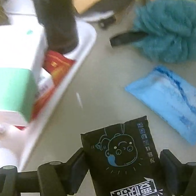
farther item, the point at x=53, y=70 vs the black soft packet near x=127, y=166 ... point at x=53, y=70
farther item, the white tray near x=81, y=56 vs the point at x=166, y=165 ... white tray near x=81, y=56
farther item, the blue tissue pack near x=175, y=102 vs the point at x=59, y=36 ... point at x=59, y=36
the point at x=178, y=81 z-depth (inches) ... 11.9
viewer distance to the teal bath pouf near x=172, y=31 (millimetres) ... 280
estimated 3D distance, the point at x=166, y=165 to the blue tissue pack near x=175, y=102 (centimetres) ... 17.0
